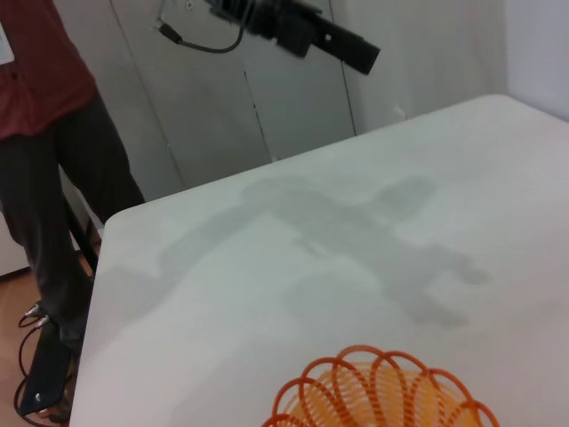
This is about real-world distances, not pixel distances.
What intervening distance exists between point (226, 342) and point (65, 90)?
90.9cm

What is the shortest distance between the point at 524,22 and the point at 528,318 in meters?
0.478

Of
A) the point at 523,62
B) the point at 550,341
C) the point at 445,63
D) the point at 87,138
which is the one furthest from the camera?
the point at 87,138

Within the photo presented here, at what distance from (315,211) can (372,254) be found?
0.120 metres

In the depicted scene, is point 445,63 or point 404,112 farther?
point 404,112

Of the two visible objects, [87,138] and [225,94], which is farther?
[225,94]

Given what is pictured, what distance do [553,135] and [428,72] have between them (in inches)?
21.87

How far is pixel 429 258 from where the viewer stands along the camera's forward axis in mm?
518

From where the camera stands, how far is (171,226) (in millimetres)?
685

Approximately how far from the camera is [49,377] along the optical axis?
56.99 inches

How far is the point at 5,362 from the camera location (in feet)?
5.418

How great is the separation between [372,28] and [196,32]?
51.9cm

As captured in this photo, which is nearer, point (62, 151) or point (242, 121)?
point (62, 151)

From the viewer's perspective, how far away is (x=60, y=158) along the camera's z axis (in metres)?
1.308

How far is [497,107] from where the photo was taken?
0.784 meters

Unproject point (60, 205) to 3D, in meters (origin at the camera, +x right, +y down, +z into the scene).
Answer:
(-0.565, -0.025, 1.330)

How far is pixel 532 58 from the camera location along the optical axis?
0.743 metres

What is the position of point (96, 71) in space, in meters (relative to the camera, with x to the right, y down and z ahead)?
(-0.569, -0.421, 1.593)

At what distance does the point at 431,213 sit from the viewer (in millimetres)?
583

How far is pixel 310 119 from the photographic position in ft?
6.125

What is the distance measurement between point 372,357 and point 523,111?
49.3 cm

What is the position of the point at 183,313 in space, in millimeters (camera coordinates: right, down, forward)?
(-104, 96, 526)

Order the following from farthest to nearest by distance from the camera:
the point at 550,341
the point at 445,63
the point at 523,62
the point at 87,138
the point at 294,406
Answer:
the point at 87,138
the point at 445,63
the point at 523,62
the point at 550,341
the point at 294,406
